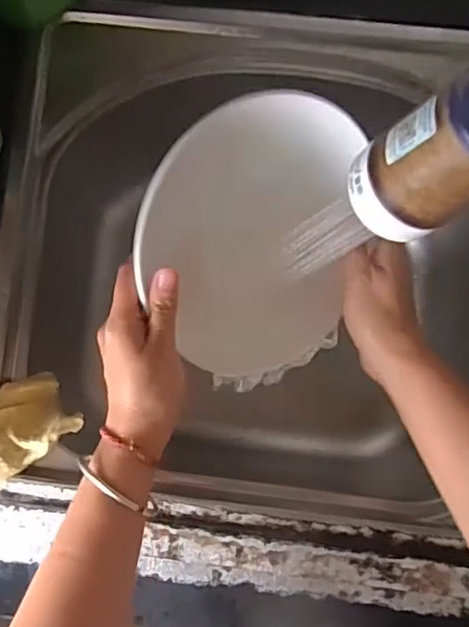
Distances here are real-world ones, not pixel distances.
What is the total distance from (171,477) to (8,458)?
0.633 feet

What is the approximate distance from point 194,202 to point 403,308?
0.521 feet

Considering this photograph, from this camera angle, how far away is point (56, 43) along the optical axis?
19.40 inches

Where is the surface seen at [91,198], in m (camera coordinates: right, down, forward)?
(-0.132, -0.104, 0.534)

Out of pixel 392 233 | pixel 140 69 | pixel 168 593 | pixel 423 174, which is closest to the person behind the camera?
pixel 423 174

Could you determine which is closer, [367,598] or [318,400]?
[367,598]

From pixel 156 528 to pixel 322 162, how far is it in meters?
0.30

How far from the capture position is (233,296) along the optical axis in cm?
43.0

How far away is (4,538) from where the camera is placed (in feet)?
1.46

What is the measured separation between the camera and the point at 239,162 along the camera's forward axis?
38.5cm

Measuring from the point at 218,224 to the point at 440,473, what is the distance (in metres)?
0.21

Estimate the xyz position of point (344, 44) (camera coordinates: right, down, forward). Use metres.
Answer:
(0.089, -0.222, 0.513)

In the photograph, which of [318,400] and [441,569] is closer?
[441,569]

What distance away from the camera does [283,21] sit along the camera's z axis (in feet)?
1.67

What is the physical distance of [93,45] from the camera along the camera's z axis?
0.50 m

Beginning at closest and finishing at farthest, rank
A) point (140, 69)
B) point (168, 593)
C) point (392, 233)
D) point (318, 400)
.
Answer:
point (392, 233), point (168, 593), point (140, 69), point (318, 400)

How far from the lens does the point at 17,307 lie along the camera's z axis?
1.546ft

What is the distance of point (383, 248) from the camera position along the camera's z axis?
0.44 meters

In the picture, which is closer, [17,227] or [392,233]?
[392,233]

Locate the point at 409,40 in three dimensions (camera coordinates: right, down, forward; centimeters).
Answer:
(13.8, -21.8, 50.2)

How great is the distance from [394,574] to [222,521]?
0.14 m

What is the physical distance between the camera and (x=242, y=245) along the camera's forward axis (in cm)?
41.7

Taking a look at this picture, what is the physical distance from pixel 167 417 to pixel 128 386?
3.2 cm
